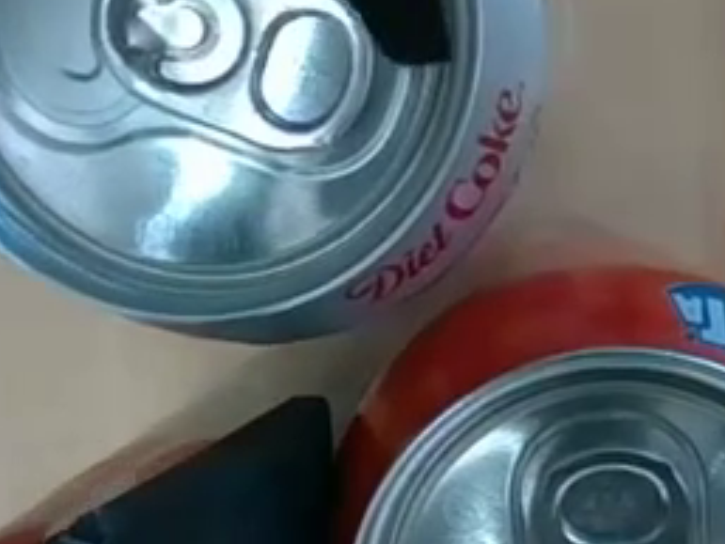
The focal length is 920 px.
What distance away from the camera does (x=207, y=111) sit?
0.09m

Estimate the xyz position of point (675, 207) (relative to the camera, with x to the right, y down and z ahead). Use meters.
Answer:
(0.070, -0.015, 0.196)

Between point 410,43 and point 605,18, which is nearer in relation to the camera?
point 410,43

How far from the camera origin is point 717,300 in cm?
9.8

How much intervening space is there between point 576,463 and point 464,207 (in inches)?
1.12

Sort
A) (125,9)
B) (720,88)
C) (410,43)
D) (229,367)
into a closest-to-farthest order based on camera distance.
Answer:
(410,43), (125,9), (720,88), (229,367)

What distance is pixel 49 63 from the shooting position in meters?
0.09

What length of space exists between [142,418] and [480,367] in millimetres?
146

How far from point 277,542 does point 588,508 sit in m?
0.03

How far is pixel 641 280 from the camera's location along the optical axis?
0.334ft

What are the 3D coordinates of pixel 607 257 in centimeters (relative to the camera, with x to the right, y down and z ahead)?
(5.5, -0.3, 20.0)

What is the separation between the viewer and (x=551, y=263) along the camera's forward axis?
0.665ft

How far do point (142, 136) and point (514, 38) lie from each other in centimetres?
3.8

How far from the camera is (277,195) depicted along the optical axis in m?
0.09

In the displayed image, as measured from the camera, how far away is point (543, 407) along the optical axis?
0.09 meters

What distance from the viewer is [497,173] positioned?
9.2 centimetres

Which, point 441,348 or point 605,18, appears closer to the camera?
point 441,348

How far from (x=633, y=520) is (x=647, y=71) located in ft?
0.43

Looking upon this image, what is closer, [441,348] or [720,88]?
[441,348]

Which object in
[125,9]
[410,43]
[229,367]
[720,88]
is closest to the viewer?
[410,43]

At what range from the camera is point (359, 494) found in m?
0.10

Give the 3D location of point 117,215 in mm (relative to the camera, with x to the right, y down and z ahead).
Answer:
(-23, -5, 95)

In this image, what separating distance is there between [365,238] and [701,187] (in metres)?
0.13
